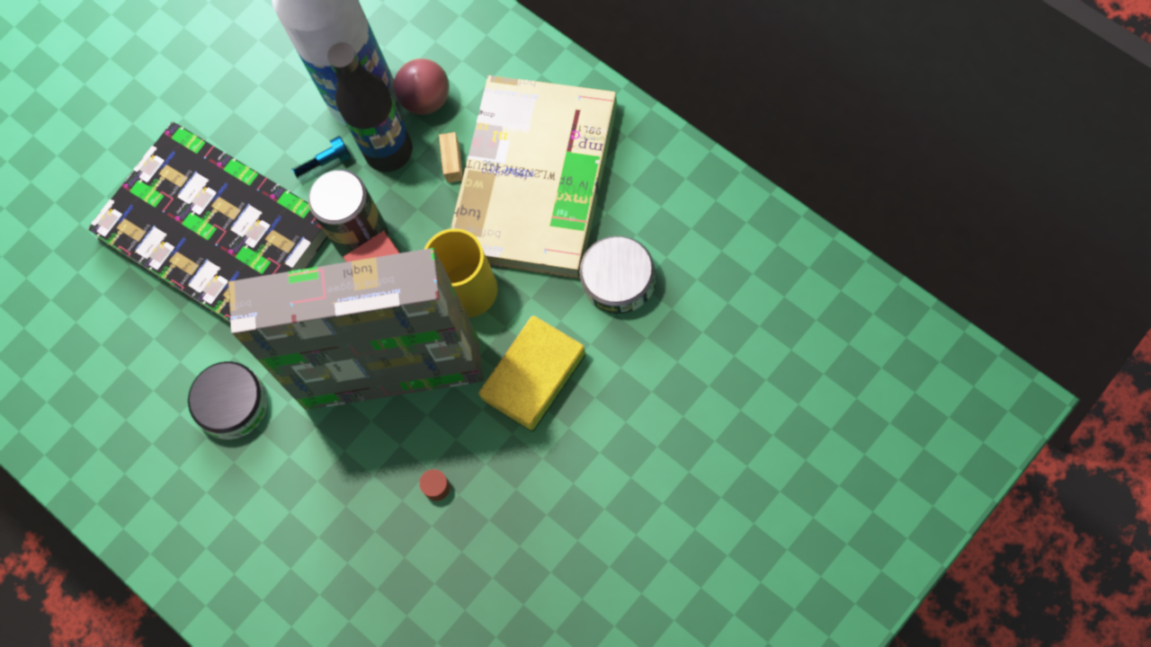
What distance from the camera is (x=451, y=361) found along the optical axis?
5.520 feet

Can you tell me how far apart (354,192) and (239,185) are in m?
0.197

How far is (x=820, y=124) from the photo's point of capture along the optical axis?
1.989 metres

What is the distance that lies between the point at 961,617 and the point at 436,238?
1037 mm

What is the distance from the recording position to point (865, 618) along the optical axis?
1.629m

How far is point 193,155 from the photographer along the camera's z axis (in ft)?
6.111

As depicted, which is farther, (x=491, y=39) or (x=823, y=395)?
(x=491, y=39)

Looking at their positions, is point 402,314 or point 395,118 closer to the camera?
point 402,314

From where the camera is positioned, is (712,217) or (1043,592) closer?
(712,217)

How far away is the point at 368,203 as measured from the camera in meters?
1.732

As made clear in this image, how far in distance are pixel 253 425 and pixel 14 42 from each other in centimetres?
62.8

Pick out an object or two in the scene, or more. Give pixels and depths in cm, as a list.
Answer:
- bottle (369, 111): 172.6 cm
- box (358, 329): 155.5 cm

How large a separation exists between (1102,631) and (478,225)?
1120 millimetres

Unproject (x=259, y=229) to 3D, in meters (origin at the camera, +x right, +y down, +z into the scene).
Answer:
(-0.370, -0.110, 1.821)

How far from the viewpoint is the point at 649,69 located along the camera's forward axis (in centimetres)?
225.2

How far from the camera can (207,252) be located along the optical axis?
5.963ft

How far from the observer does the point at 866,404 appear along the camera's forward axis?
1705mm

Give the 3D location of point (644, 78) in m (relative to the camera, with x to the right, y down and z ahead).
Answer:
(0.102, -0.362, 2.296)
